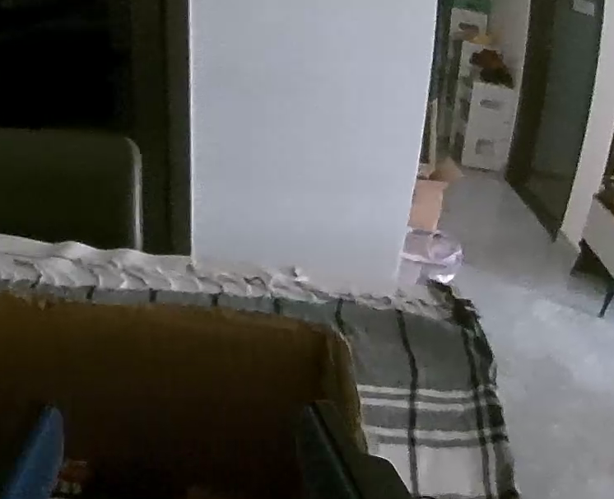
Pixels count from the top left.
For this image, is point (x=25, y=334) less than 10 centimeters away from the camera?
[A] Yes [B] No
B

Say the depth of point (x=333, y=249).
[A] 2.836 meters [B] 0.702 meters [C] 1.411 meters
C

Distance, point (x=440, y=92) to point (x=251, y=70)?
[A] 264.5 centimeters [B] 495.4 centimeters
A

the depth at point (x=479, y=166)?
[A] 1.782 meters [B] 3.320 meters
B

